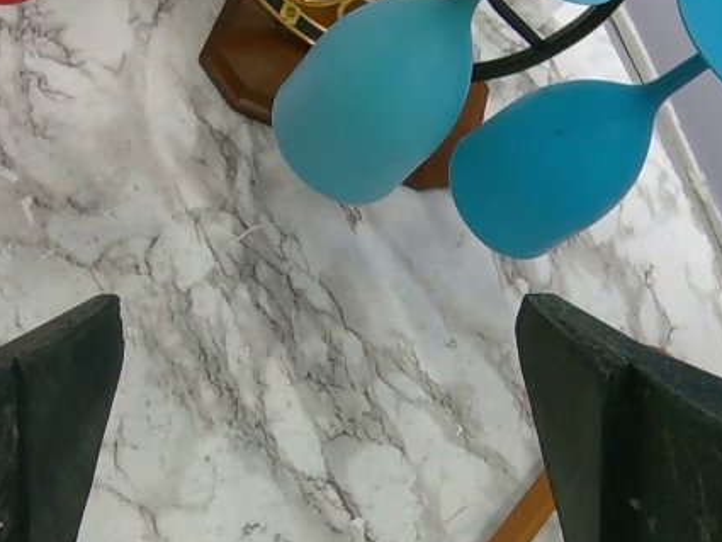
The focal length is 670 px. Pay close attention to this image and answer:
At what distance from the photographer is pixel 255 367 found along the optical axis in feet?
1.371

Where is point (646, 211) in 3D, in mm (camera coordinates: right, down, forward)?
(247, -52, 578)

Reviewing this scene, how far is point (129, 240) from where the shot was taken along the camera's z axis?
411 millimetres

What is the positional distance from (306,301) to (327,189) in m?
0.122

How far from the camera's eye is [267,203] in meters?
0.451

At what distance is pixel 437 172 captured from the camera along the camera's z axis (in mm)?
495

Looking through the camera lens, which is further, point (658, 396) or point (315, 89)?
point (315, 89)

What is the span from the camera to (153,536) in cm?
37.2

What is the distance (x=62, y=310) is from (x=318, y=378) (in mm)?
159

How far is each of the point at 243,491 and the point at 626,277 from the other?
1.129 ft

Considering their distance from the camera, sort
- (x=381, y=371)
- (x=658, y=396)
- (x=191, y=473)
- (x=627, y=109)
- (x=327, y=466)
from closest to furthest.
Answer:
(x=658, y=396), (x=627, y=109), (x=191, y=473), (x=327, y=466), (x=381, y=371)

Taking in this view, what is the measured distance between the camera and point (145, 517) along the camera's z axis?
37.3 cm

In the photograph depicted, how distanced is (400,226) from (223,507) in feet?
0.719

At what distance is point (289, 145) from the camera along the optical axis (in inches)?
13.02

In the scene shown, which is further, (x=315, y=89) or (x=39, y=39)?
(x=39, y=39)

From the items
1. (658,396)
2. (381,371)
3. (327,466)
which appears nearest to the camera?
(658,396)

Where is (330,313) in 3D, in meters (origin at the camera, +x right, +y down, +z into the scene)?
(-0.020, 0.027, 0.446)

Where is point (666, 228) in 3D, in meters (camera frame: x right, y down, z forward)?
(0.265, -0.037, 0.581)

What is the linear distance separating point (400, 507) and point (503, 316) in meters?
0.154

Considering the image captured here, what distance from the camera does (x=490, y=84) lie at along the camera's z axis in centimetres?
55.5

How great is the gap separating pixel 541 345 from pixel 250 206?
336 millimetres

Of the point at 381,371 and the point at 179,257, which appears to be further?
the point at 381,371

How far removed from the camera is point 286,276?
0.442m
